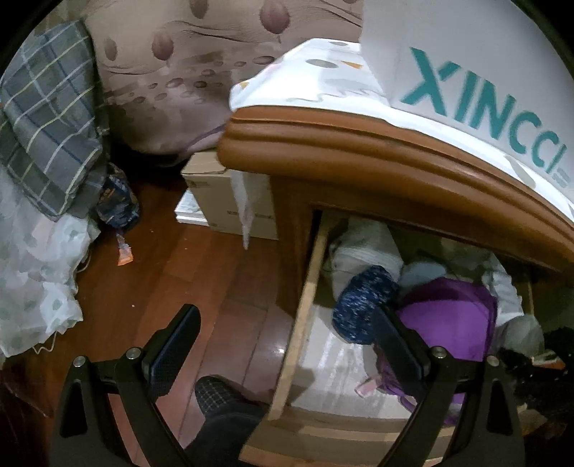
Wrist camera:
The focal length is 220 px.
Along the viewing direction, how far away is the spot at pixel 309,417? Report lengths in mm. Reply in plain English.
Close to 175 millimetres.
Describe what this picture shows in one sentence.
Two black gripper fingers reach toward an open drawer of folded clothes, including a purple item, in a brown wooden nightstand on a reddish-brown floor.
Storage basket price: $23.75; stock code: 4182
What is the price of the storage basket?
The storage basket costs $23.75.
Which has the larger distance to the camera, the white printed cloth @ 305,83 or the spot at pixel 169,82? Reply in plain English.
It would be the spot at pixel 169,82.
Please report the distance between the lens and the drawer @ 298,331. Report lengths in mm. Reply in plain English.
I'd estimate 196 millimetres.
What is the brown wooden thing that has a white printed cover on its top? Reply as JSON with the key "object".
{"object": "nightstand"}
Tell me how far it is between the white printed cloth @ 305,83 and the blue speckled roll @ 362,302. Report lengths in mm. Reply in plain English.
Around 198 millimetres, point to point.
